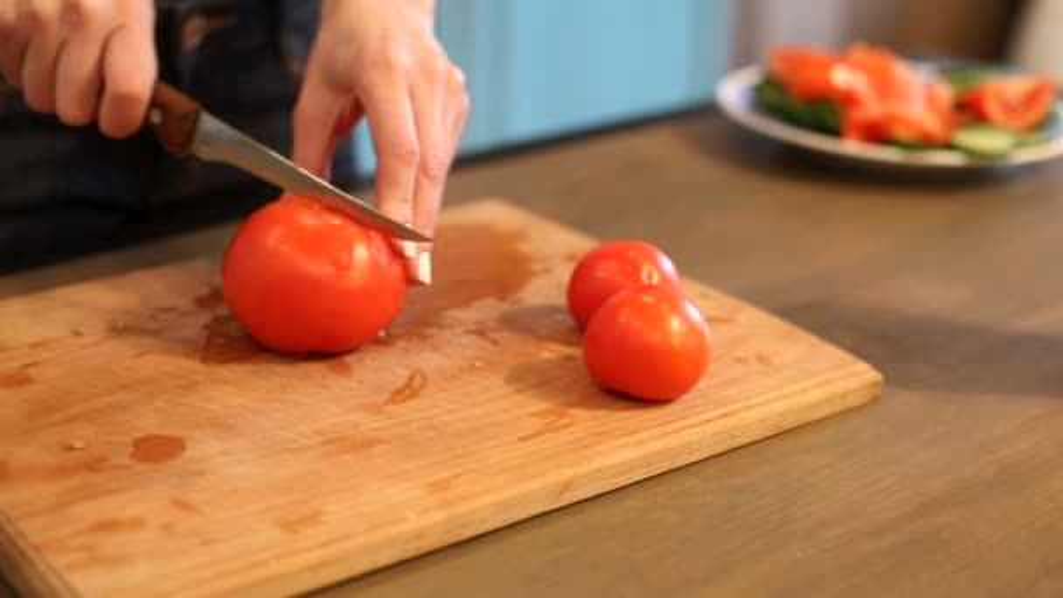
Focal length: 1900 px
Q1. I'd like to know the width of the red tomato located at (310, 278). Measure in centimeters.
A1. 8.3 centimeters

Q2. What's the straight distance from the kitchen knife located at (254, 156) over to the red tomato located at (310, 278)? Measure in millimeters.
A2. 68 millimeters

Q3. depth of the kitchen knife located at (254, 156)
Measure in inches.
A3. 34.0 inches

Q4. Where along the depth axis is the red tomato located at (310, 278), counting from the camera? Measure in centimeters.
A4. 83.9 centimeters

